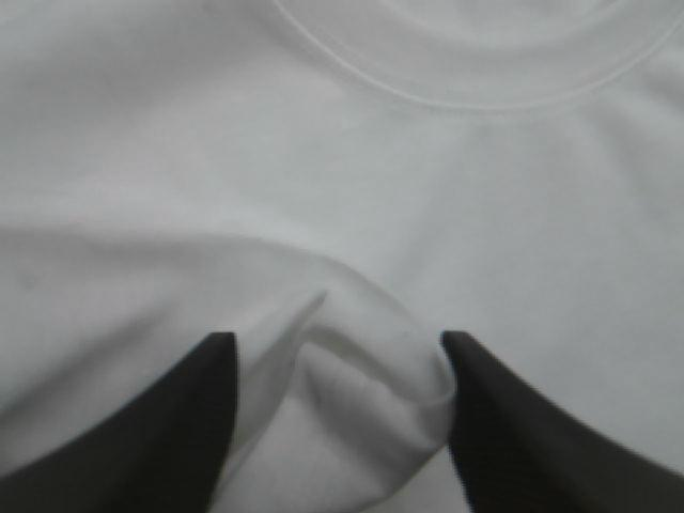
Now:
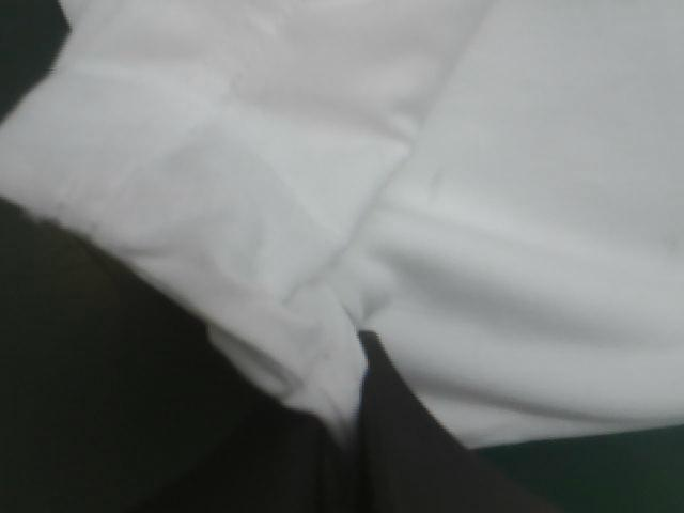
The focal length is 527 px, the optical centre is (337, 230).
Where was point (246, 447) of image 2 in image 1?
on the gripper
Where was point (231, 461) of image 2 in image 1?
on the gripper
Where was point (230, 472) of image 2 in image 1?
on the gripper
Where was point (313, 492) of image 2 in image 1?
on the gripper
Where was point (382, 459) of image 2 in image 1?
on the gripper
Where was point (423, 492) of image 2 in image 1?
on the gripper
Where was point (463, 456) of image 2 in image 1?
on the gripper
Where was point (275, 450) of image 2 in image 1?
on the gripper
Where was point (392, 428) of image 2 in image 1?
on the gripper
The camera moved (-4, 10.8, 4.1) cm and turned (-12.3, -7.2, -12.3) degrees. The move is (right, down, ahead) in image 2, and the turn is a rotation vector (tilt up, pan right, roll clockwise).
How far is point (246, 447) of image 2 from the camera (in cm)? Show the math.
Match in image 1: it moves with the camera, so can't triangulate
Estimated depth ~ 7.3 cm
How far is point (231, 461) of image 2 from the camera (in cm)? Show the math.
Match in image 1: it moves with the camera, so can't triangulate
Estimated depth ~ 6.9 cm
